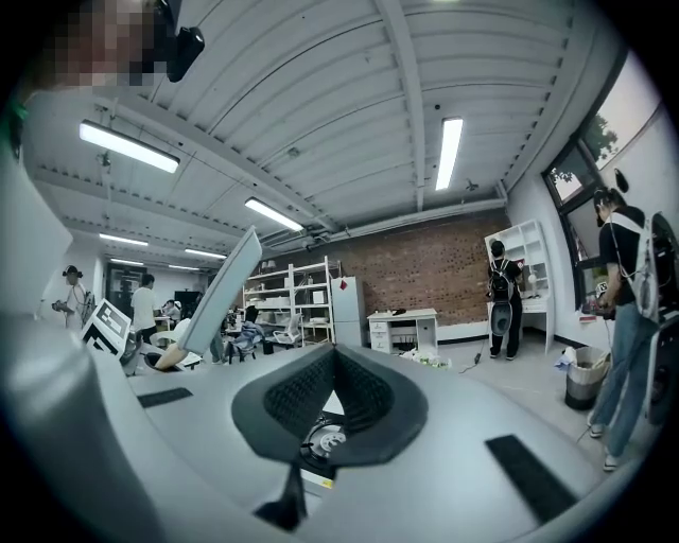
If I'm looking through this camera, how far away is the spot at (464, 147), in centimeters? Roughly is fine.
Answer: I'd estimate 155 cm.
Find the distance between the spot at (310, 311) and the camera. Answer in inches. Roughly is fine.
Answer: It's about 156 in away.
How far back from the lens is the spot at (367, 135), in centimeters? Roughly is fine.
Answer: Around 153 cm.
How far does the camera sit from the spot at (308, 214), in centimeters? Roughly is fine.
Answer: It's roughly 289 cm from the lens.
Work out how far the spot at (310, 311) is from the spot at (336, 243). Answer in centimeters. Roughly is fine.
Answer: Around 183 cm.
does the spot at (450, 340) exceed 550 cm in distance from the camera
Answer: No
